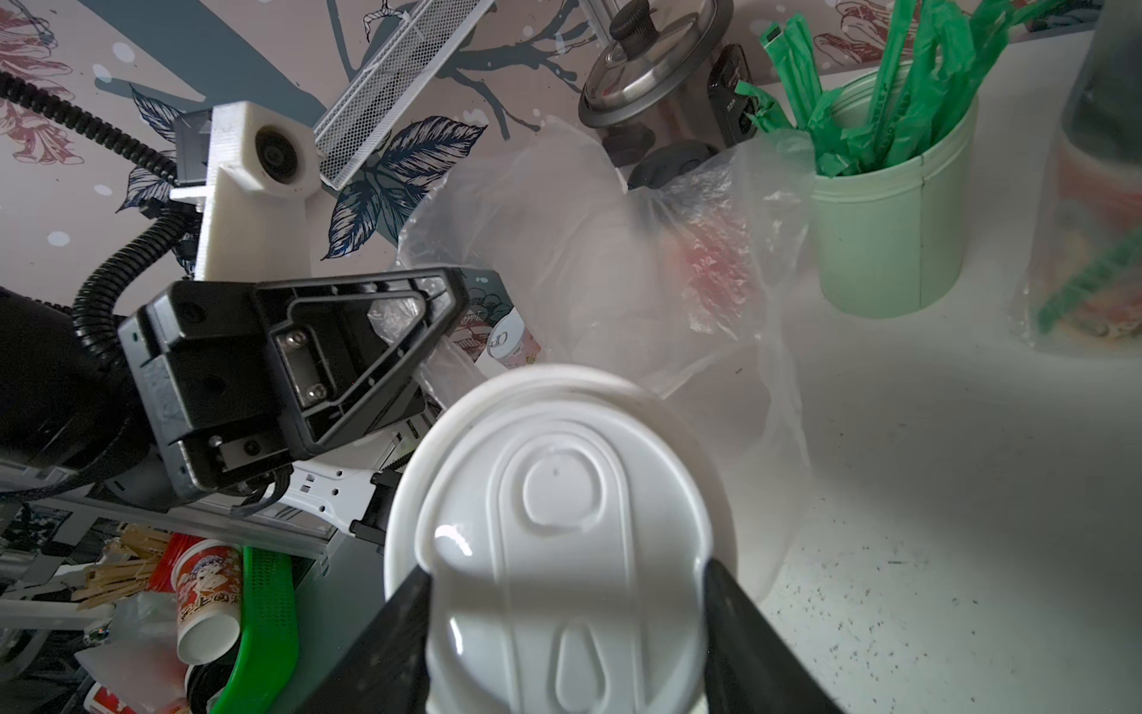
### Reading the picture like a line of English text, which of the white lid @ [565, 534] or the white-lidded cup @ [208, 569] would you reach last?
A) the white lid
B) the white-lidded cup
A

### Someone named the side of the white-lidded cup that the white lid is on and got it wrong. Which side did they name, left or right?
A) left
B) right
A

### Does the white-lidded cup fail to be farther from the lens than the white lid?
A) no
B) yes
A

